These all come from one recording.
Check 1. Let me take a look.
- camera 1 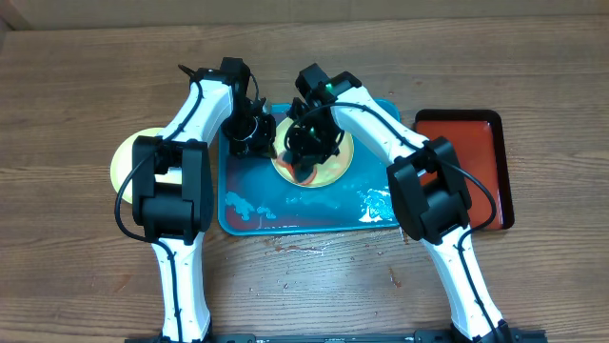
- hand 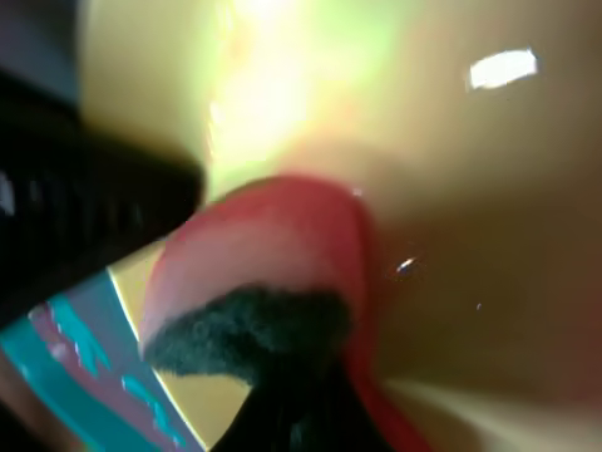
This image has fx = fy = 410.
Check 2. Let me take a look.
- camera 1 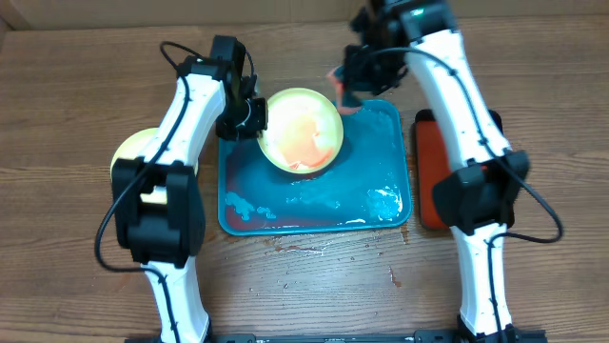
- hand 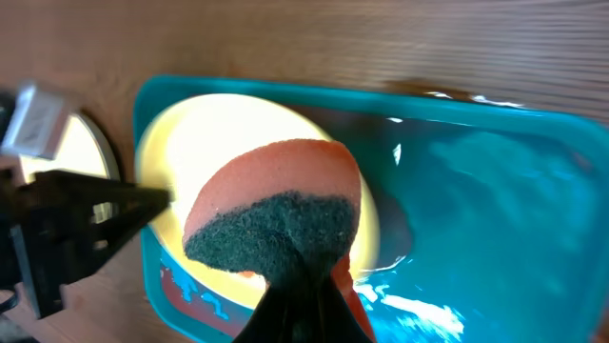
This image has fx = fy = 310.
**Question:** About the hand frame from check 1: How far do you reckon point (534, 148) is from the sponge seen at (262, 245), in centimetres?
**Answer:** Approx. 5.0 centimeters.

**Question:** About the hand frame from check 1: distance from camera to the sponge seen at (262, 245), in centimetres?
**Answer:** Approx. 8.1 centimeters.

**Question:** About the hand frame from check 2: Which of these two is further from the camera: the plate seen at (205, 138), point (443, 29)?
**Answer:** The plate seen at (205, 138).

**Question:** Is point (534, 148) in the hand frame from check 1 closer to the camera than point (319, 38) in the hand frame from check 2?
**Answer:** Yes.

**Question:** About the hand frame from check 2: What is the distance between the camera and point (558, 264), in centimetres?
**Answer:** Approx. 20.5 centimeters.

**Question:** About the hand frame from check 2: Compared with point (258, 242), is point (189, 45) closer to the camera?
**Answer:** No.

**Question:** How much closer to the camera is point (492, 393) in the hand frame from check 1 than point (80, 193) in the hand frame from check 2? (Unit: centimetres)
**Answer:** 11.8 centimeters.

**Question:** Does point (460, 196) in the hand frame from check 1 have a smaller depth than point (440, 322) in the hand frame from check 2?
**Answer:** Yes.

